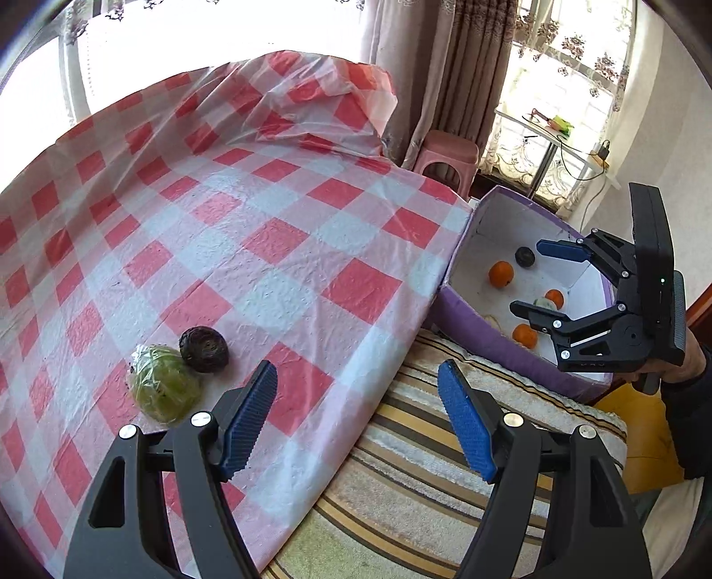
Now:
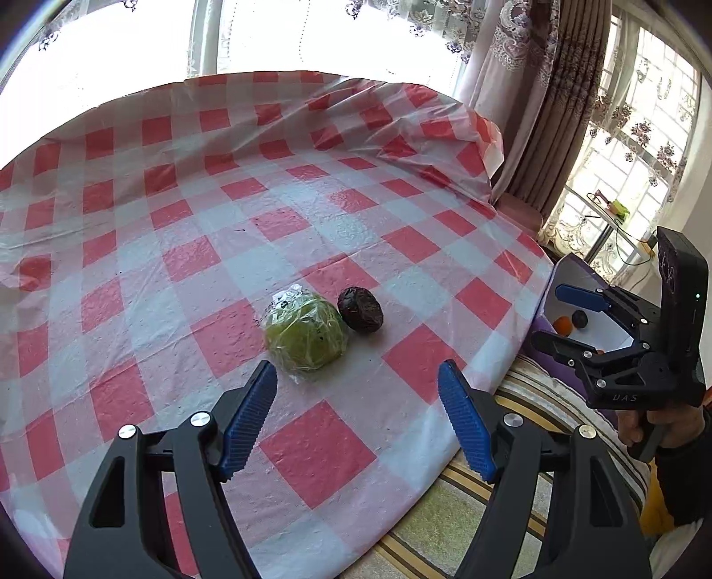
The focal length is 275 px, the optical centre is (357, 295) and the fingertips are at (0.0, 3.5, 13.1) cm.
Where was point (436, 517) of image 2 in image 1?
[306, 548]
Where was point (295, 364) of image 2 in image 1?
[155, 421]
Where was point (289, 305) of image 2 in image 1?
[134, 370]
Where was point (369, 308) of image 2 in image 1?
[208, 347]
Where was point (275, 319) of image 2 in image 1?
[130, 384]
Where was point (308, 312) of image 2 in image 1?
[146, 375]
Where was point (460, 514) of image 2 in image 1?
[328, 546]
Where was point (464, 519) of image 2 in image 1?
[332, 552]
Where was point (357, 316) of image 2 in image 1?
[194, 362]
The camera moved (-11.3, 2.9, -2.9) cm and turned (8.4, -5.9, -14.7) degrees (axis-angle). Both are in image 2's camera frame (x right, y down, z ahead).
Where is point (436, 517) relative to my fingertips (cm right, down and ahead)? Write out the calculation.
Match in image 1: (306, 548)
Lens distortion: too large to triangulate
Depth by eye: about 12.6 cm
Right of the camera: about 5.0 cm
Down from the camera: about 14.0 cm
Offset = (right, down, depth) - fingertips = (5.0, 14.0, 12.6) - (0.0, 3.5, 13.1) = (5.0, 10.5, -0.5) cm
Between the fingers? no
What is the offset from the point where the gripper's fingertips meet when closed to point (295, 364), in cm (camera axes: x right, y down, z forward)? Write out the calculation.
Match in image 1: (155, 421)
Lens distortion: too large to triangulate
Depth by eye: about 17.8 cm
Right of the camera: about -4.2 cm
Down from the camera: about 4.6 cm
Offset = (right, down, depth) - fingertips = (-4.2, 4.6, 17.8) - (0.0, 3.5, 13.1) = (-4.2, 1.1, 4.7) cm
Between the fingers? no
